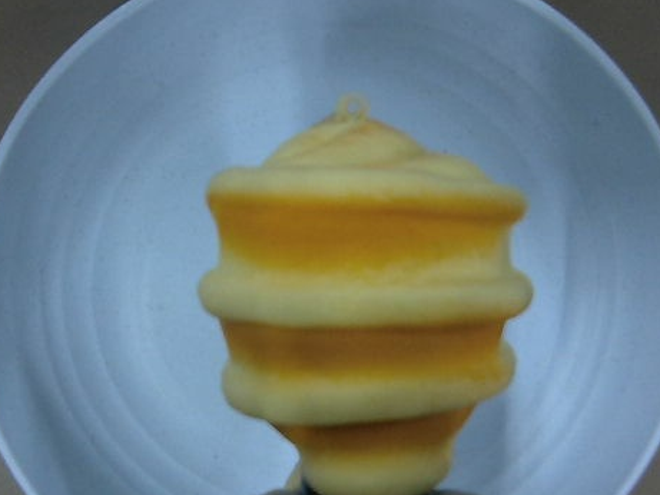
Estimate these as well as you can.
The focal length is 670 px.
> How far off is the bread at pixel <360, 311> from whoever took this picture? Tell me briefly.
About 11.2 centimetres from the camera.
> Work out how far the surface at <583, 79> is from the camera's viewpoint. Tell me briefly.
Estimated at 18.9 centimetres.
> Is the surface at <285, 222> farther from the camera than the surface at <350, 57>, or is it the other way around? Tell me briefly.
The surface at <350, 57>.
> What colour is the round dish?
The dish is pale blue.
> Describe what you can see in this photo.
A yellow and orange-brown object with rounded ridges, looking like a bread roll or a toy one, is held above a round dish. It has a small loop at its top end. The dish rests on a dark brownish surface, and dark tips, probably the gripper's, show at the bottom edge.
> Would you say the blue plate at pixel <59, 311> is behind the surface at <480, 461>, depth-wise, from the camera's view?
nope
